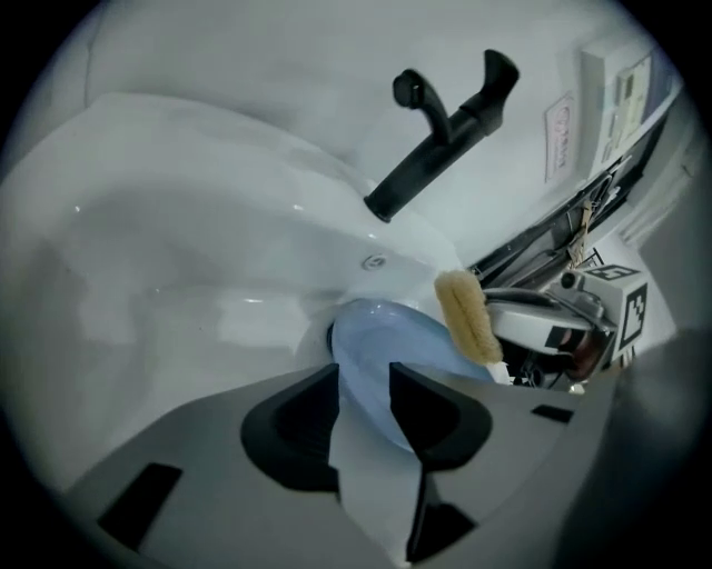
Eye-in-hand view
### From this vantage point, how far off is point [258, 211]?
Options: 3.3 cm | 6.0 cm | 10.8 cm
10.8 cm

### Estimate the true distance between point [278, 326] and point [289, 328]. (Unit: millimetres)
13 mm

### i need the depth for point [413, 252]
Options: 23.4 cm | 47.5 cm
23.4 cm

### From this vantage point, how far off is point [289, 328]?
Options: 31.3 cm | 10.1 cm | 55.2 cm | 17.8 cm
17.8 cm

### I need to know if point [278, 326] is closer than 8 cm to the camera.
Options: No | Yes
No

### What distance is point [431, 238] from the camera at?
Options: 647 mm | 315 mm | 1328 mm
315 mm

